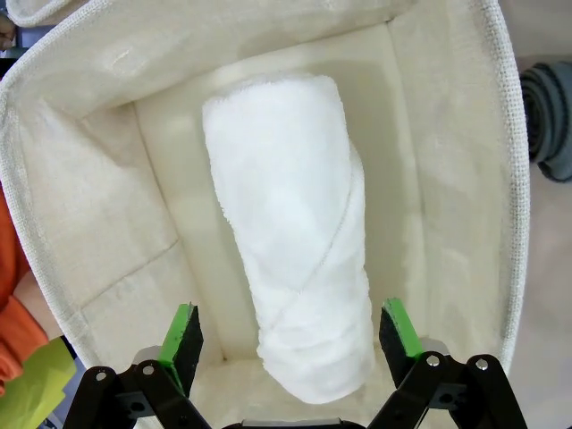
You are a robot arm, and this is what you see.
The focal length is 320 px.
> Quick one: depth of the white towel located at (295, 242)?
15.3 cm
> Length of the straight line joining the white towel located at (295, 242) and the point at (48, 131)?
15.0 cm
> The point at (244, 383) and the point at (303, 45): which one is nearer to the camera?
the point at (303, 45)
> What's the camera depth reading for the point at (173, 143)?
23.0 cm
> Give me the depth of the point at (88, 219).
16.9 cm
